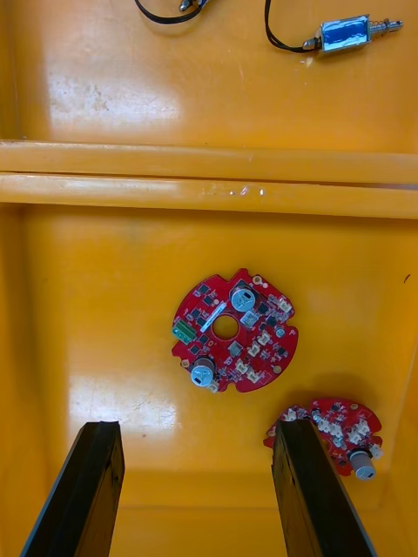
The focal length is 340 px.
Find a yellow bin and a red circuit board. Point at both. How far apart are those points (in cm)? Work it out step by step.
Yellow bin: pixel (104, 215), depth: about 23.9 cm
Red circuit board: pixel (270, 312), depth: about 24.8 cm
Difference across the image: about 13.6 cm
Depth difference = 24.8 - 23.9 = 0.9 cm
Total distance = sqrt(difference across the image^2 + depth difference^2) = sqrt(13.6^2 + 0.9^2) = 13.6 cm
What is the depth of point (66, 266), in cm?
24.8
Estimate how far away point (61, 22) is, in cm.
21.0
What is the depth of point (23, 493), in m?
0.261
